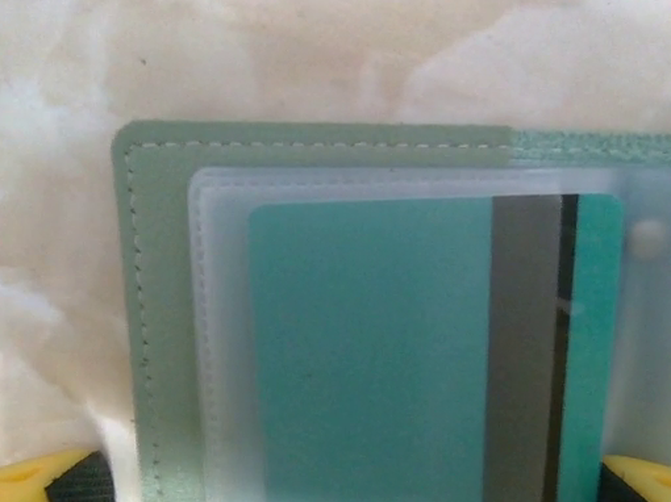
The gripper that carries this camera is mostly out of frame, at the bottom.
<question>How much should the claw move across and up or down to aim at the teal credit card at (376, 392)? Reply in plain English.</question>
<answer>To aim the arm at the teal credit card at (376, 392), jog it 0.005 m to the right and 0.024 m up.</answer>
